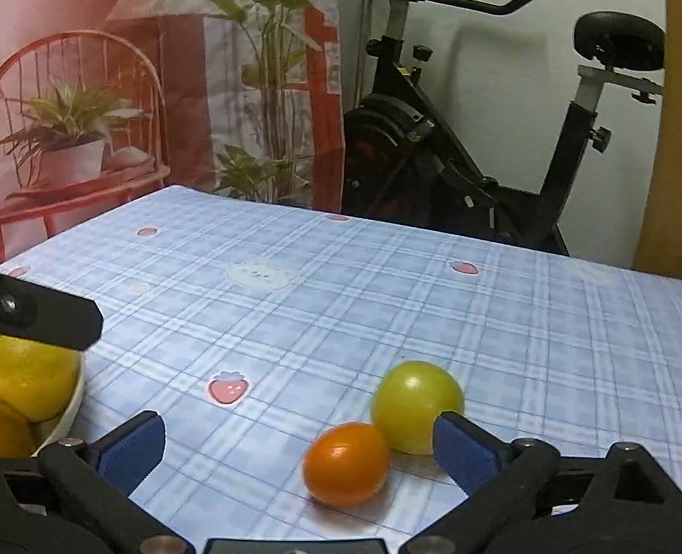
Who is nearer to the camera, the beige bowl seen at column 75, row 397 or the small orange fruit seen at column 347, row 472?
The small orange fruit
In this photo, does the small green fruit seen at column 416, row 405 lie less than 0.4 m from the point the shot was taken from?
Yes
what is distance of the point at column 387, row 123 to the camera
Approximately 1.188 m
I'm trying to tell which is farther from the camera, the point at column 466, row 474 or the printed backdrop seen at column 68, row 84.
The printed backdrop seen at column 68, row 84
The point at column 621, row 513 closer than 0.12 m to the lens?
Yes
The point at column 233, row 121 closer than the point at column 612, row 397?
No
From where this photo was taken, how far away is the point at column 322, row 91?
Approximately 1.129 m
